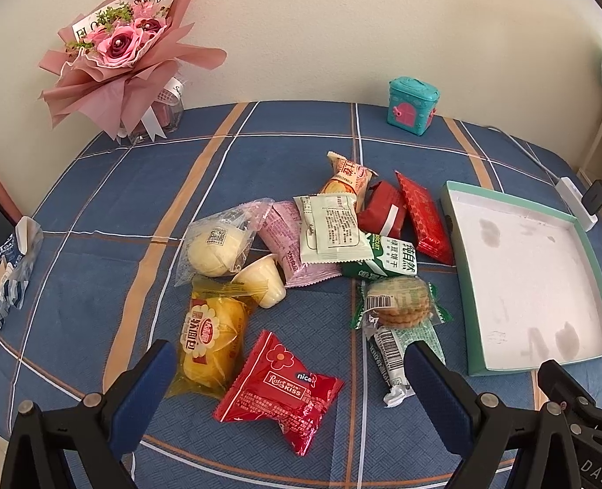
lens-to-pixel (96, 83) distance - 270 millimetres
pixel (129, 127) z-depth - 345 millimetres
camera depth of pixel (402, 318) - 193 millimetres
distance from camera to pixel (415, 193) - 293 millimetres
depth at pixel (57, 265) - 278 millimetres
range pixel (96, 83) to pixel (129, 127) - 103 millimetres
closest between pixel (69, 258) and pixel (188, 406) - Pixel (188, 406)
